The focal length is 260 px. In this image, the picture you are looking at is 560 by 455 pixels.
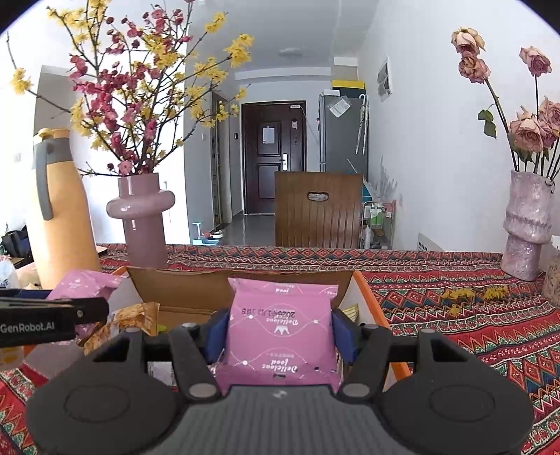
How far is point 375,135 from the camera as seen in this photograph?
2.366 meters

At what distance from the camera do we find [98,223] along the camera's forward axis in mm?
2858

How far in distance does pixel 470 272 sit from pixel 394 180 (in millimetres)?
1580

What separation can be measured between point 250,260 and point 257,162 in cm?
437.4

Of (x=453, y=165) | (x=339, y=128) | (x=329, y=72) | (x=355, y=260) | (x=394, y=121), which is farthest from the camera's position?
(x=329, y=72)

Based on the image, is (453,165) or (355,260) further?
(453,165)

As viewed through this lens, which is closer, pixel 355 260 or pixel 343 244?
pixel 355 260

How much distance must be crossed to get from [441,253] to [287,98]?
4.282m

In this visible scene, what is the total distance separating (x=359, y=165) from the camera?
9.156 feet

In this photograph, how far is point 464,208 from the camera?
2.921 ft

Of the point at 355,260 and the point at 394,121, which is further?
the point at 394,121

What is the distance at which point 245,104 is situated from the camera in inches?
164.90

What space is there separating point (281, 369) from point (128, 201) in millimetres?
459

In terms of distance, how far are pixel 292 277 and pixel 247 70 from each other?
4676 millimetres

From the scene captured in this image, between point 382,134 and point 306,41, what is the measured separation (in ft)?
5.877

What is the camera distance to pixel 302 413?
0.159 ft

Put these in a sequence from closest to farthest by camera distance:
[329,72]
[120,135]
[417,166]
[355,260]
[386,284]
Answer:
[120,135], [386,284], [355,260], [417,166], [329,72]

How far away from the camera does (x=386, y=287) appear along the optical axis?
418 millimetres

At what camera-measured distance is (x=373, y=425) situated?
43 mm

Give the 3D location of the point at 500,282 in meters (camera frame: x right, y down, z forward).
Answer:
(0.457, 0.063, 0.395)

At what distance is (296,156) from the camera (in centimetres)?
446.8

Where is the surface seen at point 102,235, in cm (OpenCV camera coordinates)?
(-240.7, -23.9, 290.9)

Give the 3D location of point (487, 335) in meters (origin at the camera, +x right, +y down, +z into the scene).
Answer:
(0.279, 0.112, 0.257)
